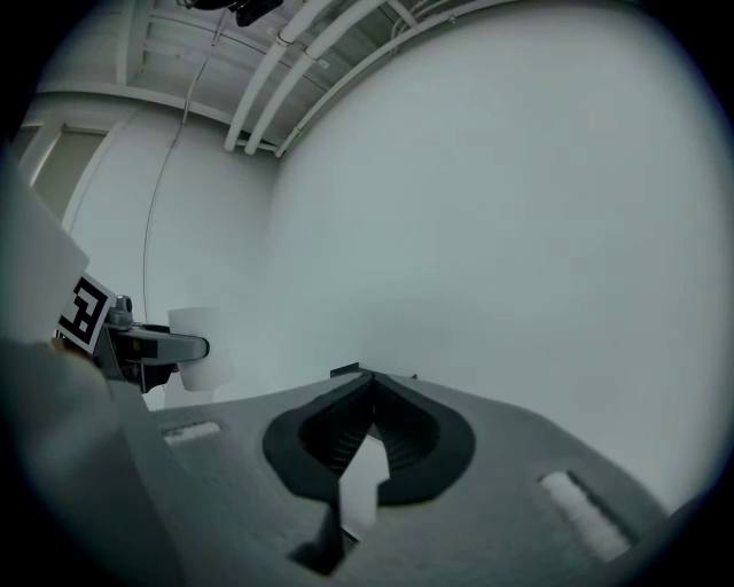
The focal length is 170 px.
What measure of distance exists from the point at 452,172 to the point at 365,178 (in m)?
0.293

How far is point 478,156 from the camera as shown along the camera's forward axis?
0.931ft

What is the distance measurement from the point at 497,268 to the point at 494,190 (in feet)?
0.521

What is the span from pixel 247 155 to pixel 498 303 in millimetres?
1967

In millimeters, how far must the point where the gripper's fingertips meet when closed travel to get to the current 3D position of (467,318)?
271

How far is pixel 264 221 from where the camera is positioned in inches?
47.64

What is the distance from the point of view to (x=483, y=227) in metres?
0.286

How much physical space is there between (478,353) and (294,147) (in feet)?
5.703

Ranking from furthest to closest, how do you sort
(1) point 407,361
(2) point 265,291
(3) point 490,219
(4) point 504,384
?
(2) point 265,291, (1) point 407,361, (3) point 490,219, (4) point 504,384

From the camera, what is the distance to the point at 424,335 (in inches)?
13.79

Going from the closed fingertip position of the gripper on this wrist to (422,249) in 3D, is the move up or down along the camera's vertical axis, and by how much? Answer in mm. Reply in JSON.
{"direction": "up", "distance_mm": 147}

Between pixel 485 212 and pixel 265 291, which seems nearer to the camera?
pixel 485 212

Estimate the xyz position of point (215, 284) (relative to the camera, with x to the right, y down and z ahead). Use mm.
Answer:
(-1007, -45, 918)

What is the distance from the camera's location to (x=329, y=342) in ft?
1.808

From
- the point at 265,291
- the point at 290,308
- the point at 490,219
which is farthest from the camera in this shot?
the point at 265,291

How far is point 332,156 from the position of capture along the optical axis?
67.8 cm

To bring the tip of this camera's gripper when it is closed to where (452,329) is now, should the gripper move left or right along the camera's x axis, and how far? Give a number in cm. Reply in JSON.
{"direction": "right", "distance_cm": 17.0}

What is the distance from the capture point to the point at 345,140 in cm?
62.2

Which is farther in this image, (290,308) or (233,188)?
(233,188)

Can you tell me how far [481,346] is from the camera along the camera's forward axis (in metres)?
0.276

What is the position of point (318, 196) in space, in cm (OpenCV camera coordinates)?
(-22.4, -42.5, 70.0)

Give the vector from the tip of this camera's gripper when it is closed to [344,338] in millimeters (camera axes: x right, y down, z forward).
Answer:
(-65, 88, 399)

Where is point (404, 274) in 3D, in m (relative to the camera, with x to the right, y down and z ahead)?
(0.082, -0.040, 0.394)

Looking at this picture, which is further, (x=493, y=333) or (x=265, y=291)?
(x=265, y=291)

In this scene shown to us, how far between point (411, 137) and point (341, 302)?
0.544m

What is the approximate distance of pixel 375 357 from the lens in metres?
0.425

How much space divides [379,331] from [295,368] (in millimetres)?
508
